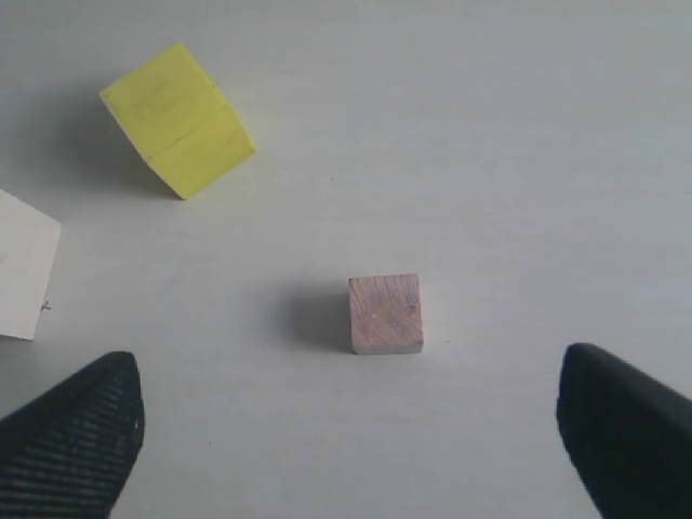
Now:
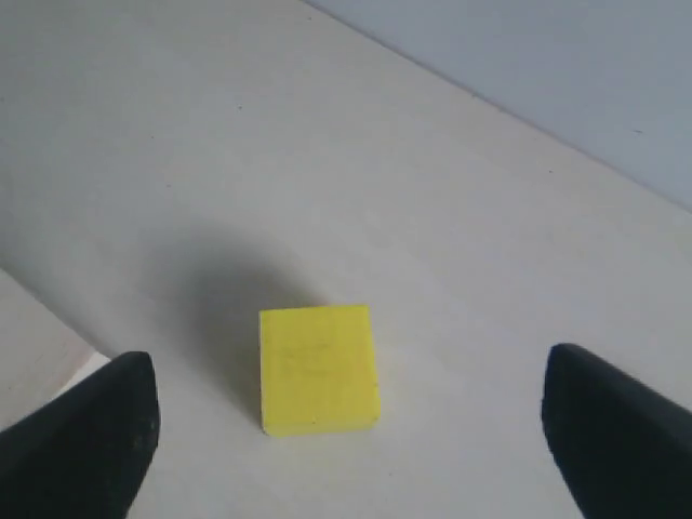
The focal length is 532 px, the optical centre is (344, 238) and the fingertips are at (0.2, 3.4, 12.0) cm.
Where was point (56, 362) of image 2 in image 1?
out of view
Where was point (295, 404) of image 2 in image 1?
[162, 134]
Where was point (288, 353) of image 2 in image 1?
[135, 106]
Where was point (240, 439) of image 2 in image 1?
[162, 215]
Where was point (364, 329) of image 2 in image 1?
[187, 56]
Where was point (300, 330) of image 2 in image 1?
[137, 86]
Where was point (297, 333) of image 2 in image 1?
[137, 89]
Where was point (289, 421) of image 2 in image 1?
[163, 146]
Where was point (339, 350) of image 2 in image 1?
[176, 82]
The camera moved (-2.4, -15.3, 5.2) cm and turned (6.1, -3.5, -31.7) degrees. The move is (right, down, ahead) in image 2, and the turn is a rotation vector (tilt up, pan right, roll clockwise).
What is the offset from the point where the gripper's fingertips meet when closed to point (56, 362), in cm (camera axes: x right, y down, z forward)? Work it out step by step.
In image 1: out of view, so can't triangulate
Depth by eye ≈ 25.5 cm
Right of the camera ≈ -13.6 cm
Down from the camera ≈ 5.9 cm
From the fingertips = (right, down, depth) − fingertips = (-13.6, 5.9, 25.5) − (0.2, 3.4, 12.0) = (-13.8, 2.5, 13.5) cm
Between the fingers? no
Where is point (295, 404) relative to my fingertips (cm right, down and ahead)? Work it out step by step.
In image 1: (162, 134)
Lens distortion: small
Corrected for the turn = (162, 134) rotated by (-6.1, 3.5, 31.7) degrees = (263, 122)
Parallax in y = 122 − 404 = -282 px
Pixels from centre = 122 − 238 = -116 px
Depth = (focal length × move down − pixels from centre × move ahead) ÷ parallax = (532 × (-15.3) − (-116) × 5.2) ÷ (-282) = (-8139.6 − (-603.2)) ÷ (-282) = -7536.4 ÷ (-282) = 26.7 cm
Right of the camera = (x − centre x) × depth ÷ focal length = (295 − 344) × 26.7 ÷ 532 = -2.5 cm
Down from the camera = (y − centre y) × depth ÷ focal length = (404 − 238) × 26.7 ÷ 532 = 8.3 cm
From the fingertips = (right, down, depth) − fingertips = (-2.5, 8.3, 26.7) − (0.2, 3.4, 12.0) = (-2.7, 4.9, 14.7) cm
Between the fingers? no
